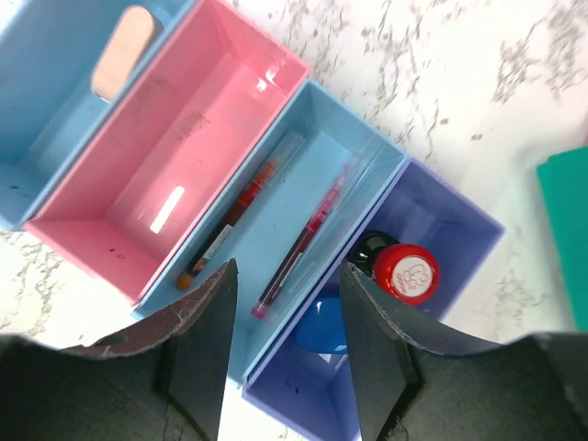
The beige eraser near (x=138, y=28) on the left side of the tool? -> yes
The red pen near (x=270, y=294) on the left side of the tool? -> yes
Distance from the end of the fingers to the purple bin near (x=299, y=386), please. Answer in inches. Round it. Reply in plain English. -> Straight-line range from the fingertips to the purple bin near (x=299, y=386): 5 inches.
What's the approach distance from the fingertips to the beige eraser near (x=138, y=28), in inches? Round it. Reply in plain English. -> The remaining forward travel before the fingers are even with the beige eraser near (x=138, y=28) is 6 inches.
Question for the scene: gripper goes 1 inch ahead in its facing direction — is the red pen near (x=270, y=294) still beyond it? -> yes
